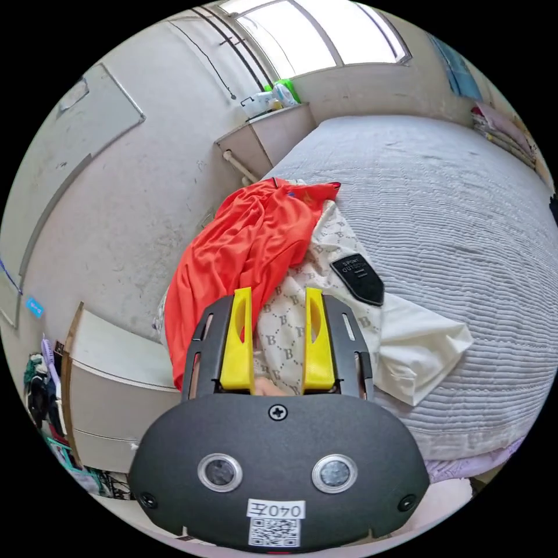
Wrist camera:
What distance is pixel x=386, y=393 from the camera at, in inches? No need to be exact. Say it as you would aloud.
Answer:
Six inches
